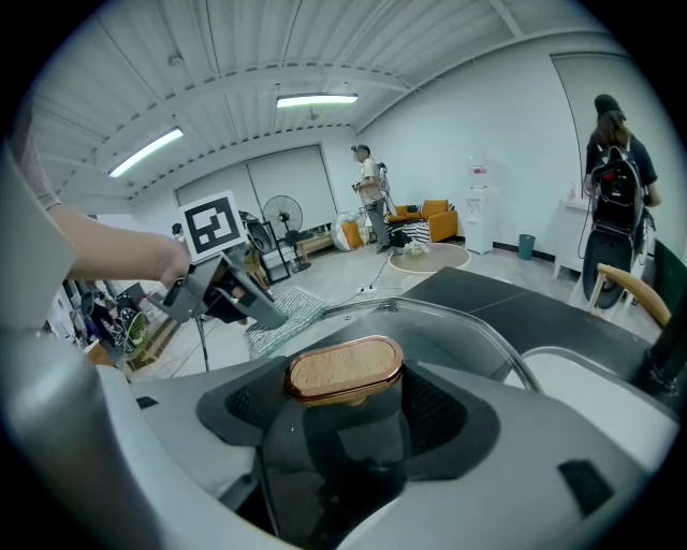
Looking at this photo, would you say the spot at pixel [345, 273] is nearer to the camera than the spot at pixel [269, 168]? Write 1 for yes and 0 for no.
1
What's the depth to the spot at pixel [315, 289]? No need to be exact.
about 2.2 m
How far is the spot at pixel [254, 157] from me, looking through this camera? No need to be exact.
about 2.7 m
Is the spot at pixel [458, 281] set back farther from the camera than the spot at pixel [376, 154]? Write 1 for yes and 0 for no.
0
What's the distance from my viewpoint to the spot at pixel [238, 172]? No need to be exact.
about 2.7 m
